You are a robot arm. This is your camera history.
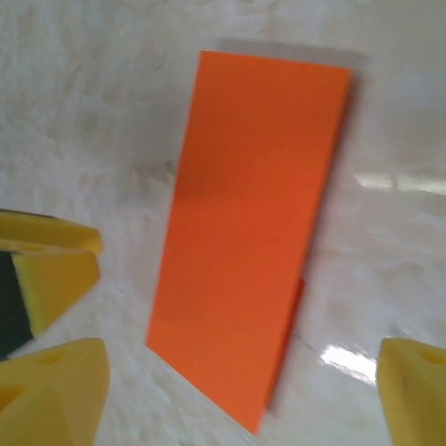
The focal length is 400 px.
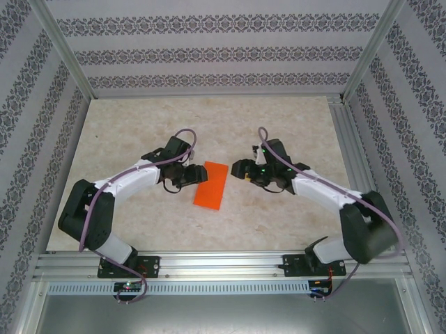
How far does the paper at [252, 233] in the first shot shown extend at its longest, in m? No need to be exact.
0.20 m

